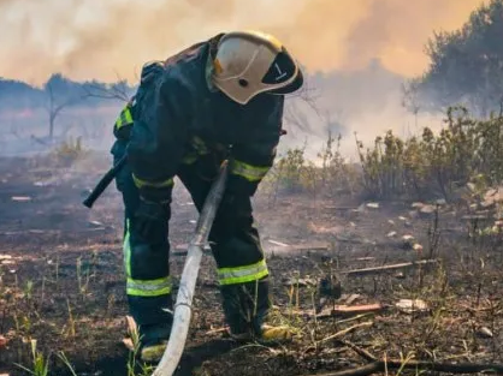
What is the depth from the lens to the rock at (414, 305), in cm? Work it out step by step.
Edge pixels: (394, 306), (428, 306)
Physical span across the line of sight ≈ 19.7 cm
Span in pixels = 428 - 394 = 34 px
Focal length ≈ 580 px
Distance from the camera = focal length × physical span / span in pixels = 580 × 19.7 / 34 = 336.1 cm
